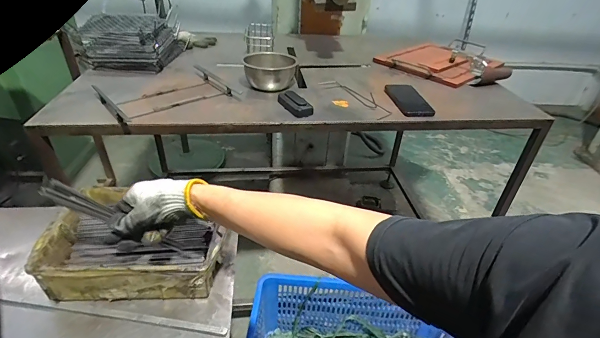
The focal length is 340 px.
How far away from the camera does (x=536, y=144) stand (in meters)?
0.861

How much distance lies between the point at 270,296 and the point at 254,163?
3.502 feet

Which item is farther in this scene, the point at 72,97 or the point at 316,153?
the point at 316,153

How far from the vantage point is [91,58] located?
0.942 meters

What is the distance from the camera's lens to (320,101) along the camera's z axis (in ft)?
2.779

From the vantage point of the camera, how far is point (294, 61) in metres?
0.908

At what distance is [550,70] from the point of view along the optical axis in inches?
91.83

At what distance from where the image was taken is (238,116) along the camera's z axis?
2.551 ft

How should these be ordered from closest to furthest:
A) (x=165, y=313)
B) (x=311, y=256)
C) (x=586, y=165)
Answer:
(x=311, y=256) → (x=165, y=313) → (x=586, y=165)

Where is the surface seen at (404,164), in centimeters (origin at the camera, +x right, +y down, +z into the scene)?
(60.2, -2.4, 197.5)

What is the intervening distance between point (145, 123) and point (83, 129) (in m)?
0.124

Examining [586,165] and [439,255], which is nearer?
[439,255]

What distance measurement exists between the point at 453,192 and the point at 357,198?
531mm

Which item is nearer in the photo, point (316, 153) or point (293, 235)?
point (293, 235)

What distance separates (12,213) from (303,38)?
3.294 ft

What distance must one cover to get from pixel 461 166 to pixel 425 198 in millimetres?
433

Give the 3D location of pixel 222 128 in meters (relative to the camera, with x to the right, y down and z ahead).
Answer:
(-0.169, -0.089, 0.749)

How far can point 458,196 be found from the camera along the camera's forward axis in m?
1.789

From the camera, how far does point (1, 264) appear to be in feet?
1.740

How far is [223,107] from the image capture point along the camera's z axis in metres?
0.806

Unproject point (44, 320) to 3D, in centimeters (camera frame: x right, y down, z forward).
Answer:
(-34.3, 20.3, 45.9)

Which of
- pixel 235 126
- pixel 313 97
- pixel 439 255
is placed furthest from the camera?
pixel 313 97

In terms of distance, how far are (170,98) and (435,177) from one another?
1.548 metres
